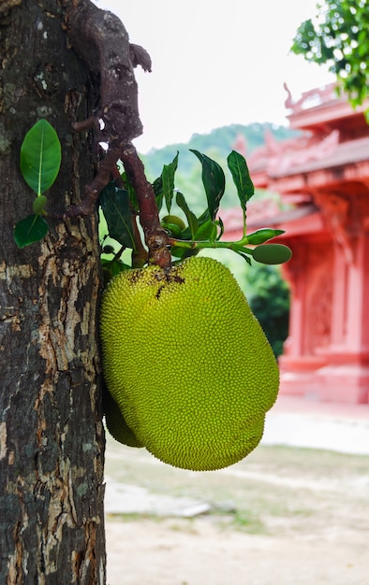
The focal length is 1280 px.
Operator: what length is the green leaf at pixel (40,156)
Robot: around 0.12 metres
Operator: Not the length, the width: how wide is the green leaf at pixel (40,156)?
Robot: around 0.07 metres
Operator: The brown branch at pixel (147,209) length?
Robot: around 0.23 metres
